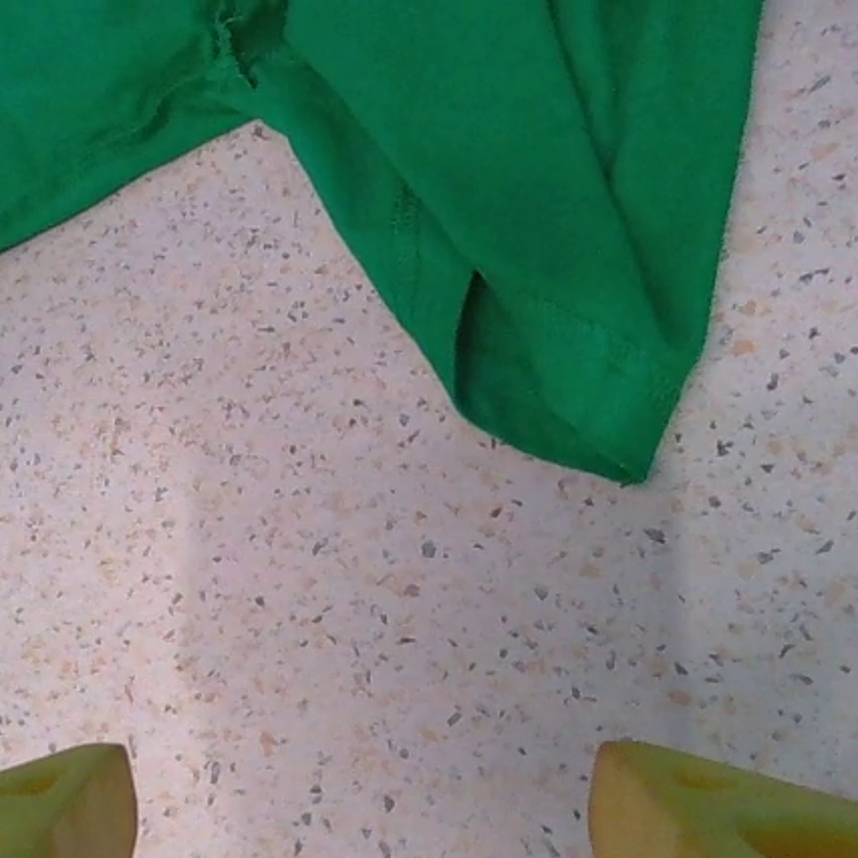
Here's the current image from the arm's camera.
wrist-cam fingertip alignment to the green cloth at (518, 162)	Right: 3.9 cm, up: 6.0 cm
the green cloth forward separation from the gripper tips along the approach axis	13.9 cm
